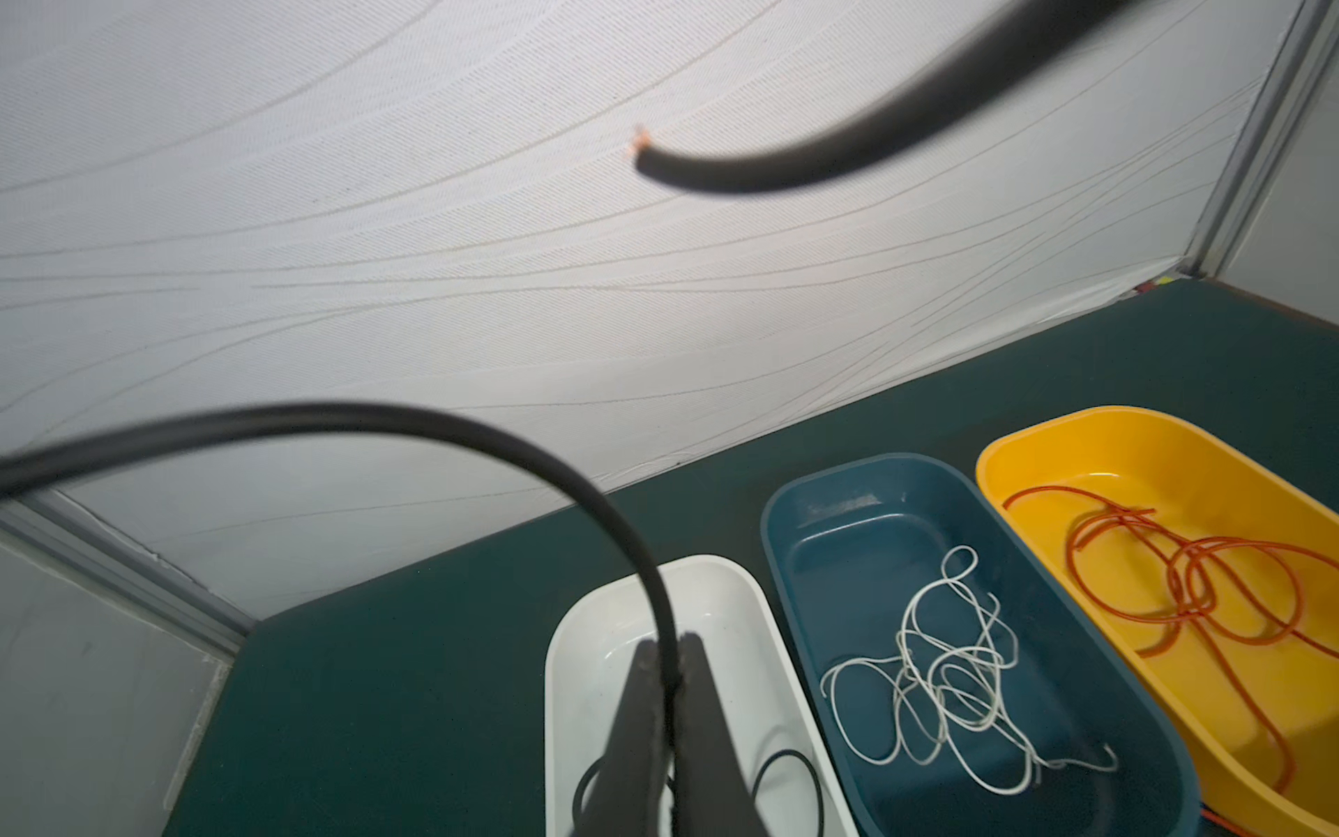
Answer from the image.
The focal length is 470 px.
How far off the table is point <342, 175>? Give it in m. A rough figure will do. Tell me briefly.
It's 0.35 meters up.
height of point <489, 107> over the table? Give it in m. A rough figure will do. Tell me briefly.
Its height is 0.36 meters.
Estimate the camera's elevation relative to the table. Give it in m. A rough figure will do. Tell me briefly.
It's 0.39 meters up.
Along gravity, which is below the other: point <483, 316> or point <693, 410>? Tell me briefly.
It's point <693, 410>.
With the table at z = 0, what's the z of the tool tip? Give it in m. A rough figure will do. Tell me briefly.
The tips are 0.29 meters up.
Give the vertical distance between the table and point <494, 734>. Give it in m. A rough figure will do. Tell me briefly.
It's 0.00 meters up.
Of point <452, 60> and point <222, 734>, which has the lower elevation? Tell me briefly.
It's point <222, 734>.
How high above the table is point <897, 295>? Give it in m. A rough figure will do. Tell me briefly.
It's 0.10 meters up.
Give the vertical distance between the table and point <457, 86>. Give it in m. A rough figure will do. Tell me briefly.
Its height is 0.37 meters.
